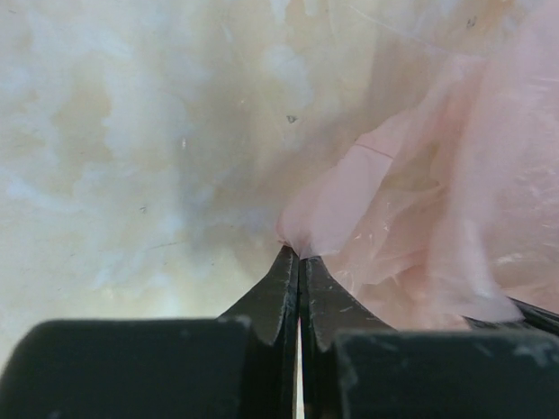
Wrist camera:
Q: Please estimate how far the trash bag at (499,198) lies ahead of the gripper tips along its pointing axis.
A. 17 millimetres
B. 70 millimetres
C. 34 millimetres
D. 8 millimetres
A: B.
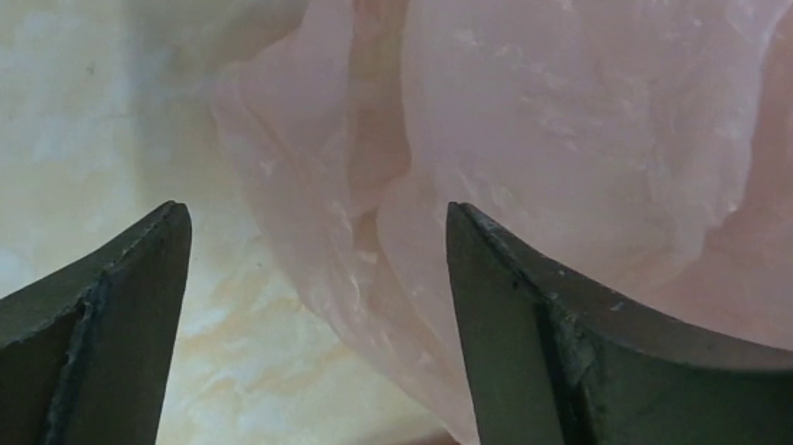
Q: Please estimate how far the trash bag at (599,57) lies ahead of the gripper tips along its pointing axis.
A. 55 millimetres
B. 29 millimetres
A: A.
